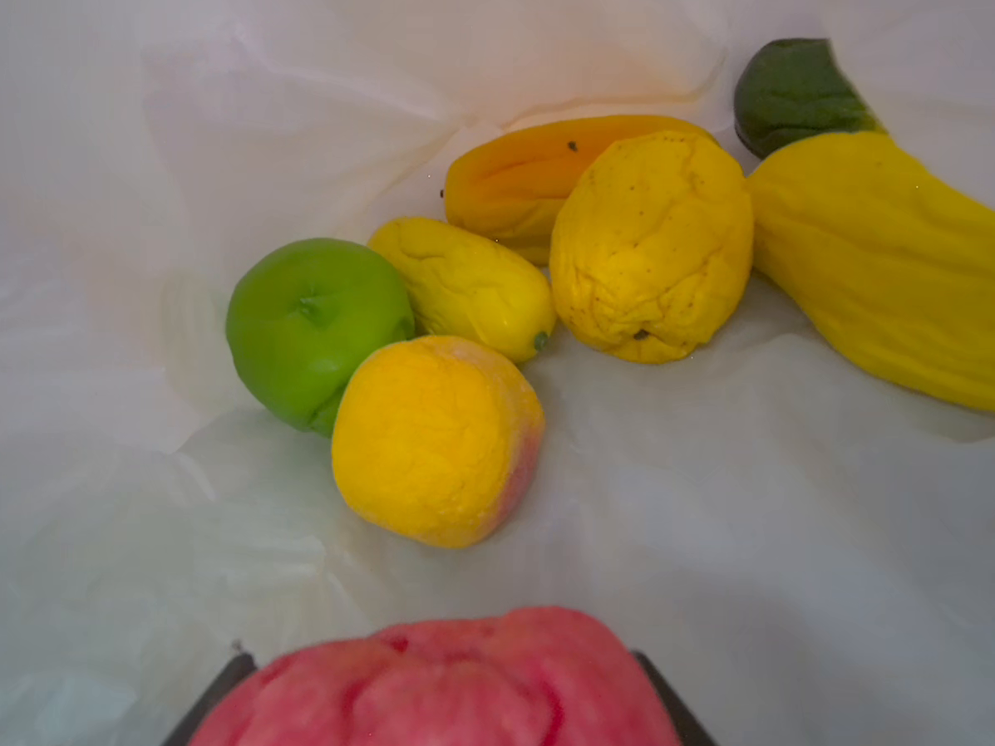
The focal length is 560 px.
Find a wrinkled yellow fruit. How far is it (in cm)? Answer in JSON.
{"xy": [651, 243], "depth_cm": 17.0}
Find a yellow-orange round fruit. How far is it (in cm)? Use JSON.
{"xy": [435, 443], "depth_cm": 16.5}
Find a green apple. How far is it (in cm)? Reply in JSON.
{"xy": [314, 326], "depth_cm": 19.3}
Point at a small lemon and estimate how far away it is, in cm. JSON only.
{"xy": [464, 285], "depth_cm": 20.3}
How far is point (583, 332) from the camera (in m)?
0.186
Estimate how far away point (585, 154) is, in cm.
22.8
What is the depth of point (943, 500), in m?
0.152
